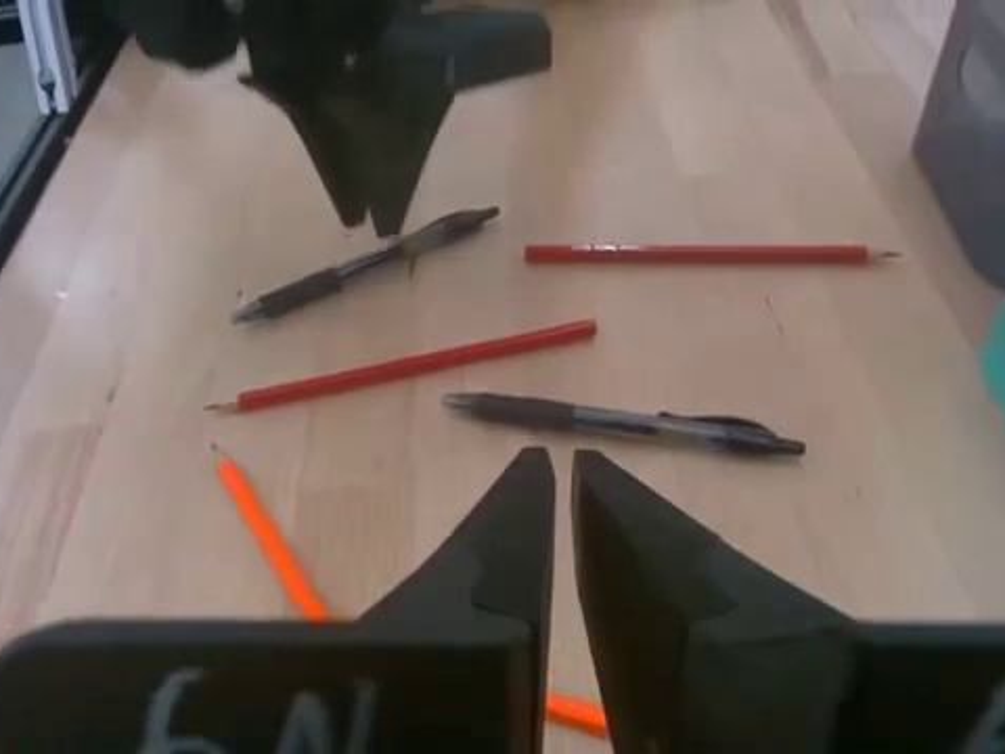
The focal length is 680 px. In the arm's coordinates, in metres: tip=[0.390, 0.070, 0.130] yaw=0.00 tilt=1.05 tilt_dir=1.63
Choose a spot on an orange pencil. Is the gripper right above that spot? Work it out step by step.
Orange pencil: pixel (576, 713)
Spot straight below the gripper: (585, 708)
Offset right in the image ≈ -0.003 m
Offset up in the image ≈ -0.001 m
Image right, in the arm's axes = (cos(yaw), sin(yaw)) = (cos(0.00), sin(0.00)) = (1.000, 0.000)
Image up, in the arm's axes = (-sin(yaw), cos(yaw)) = (0.000, 1.000)
Move = offset right * image right + offset up * image up = -0.003 * (1.000, 0.000) + (-0.001) * (0.000, 1.000) = (-0.003, -0.001) m
Target = tip + move = (0.390, 0.070) + (-0.003, -0.001) = (0.387, 0.069) m
Length of the move = sqrt((-0.003)^2 + (-0.001)^2) = 0.003 m
Lined up (within 0.02 m)? 0.003 < 0.02, so yes
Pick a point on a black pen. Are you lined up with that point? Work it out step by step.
Black pen: pixel (729, 432)
Spot straight below the gripper: (585, 708)
Offset right in the image ≈ 0.064 m
Offset up in the image ≈ 0.096 m
Image right, in the arm's axes = (cos(yaw), sin(yaw)) = (cos(0.00), sin(0.00)) = (1.000, 0.000)
Image up, in the arm's axes = (-sin(yaw), cos(yaw)) = (0.000, 1.000)
Move = offset right * image right + offset up * image up = 0.064 * (1.000, 0.000) + 0.096 * (0.000, 1.000) = (0.064, 0.096) m
Target = tip + move = (0.390, 0.070) + (0.064, 0.096) = (0.454, 0.166) m
Length of the move = sqrt(0.064^2 + 0.096^2) = 0.115 m
Lined up (within 0.02 m)? 0.115 >= 0.02, so no
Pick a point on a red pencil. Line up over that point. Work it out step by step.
Red pencil: pixel (405, 367)
Spot straight below the gripper: (585, 708)
Offset right in the image ≈ -0.069 m
Offset up in the image ≈ 0.139 m
Image right, in the arm's axes = (cos(yaw), sin(yaw)) = (cos(0.00), sin(0.00)) = (1.000, 0.000)
Image up, in the arm's axes = (-sin(yaw), cos(yaw)) = (0.000, 1.000)
Move = offset right * image right + offset up * image up = -0.069 * (1.000, 0.000) + 0.139 * (0.000, 1.000) = (-0.069, 0.139) m
Target = tip + move = (0.390, 0.070) + (-0.069, 0.139) = (0.321, 0.209) m
Length of the move = sqrt((-0.069)^2 + 0.139^2) = 0.155 m
Lined up before the move (within 0.02 m)? 0.155 >= 0.02, so no
